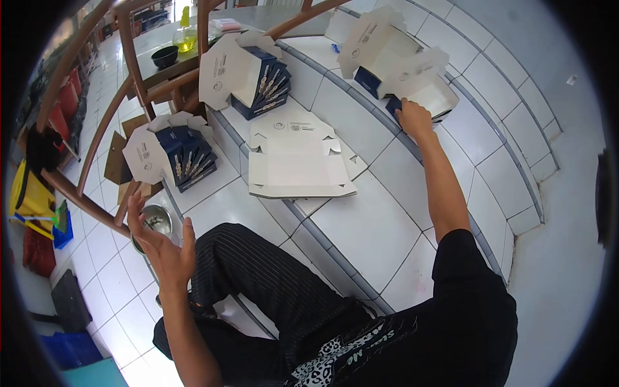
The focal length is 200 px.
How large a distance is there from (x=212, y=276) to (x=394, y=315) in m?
0.410

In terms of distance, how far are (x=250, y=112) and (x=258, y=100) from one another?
0.163 ft

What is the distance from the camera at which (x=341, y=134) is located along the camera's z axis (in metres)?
0.661

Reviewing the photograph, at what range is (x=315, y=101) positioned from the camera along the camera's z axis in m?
0.655

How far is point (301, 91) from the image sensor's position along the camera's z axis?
2.205 ft

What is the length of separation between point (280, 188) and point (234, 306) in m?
0.570

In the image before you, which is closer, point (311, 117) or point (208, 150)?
point (208, 150)

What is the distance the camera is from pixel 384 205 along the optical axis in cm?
62.3

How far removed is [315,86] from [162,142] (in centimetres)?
52.9

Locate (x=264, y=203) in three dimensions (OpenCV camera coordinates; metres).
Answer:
(-0.164, 0.022, 0.707)

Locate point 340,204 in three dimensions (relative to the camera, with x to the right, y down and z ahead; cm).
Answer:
(9.0, 1.9, 56.8)

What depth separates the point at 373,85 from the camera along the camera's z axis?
0.515 meters

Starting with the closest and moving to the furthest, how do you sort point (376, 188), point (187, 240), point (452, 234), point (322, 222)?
point (187, 240), point (452, 234), point (322, 222), point (376, 188)

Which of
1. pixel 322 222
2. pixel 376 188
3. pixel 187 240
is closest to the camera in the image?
pixel 187 240

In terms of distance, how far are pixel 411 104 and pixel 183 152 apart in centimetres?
65.2

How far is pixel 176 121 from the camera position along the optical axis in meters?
0.501

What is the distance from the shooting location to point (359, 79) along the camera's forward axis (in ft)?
1.756

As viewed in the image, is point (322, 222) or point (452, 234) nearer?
point (452, 234)

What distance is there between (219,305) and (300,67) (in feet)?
3.146

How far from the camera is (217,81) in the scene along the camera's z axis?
19.40 inches

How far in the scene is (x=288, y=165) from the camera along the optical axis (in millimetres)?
559

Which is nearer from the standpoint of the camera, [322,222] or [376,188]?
[322,222]

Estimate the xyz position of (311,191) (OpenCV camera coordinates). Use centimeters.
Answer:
(0.6, -1.6, 52.1)
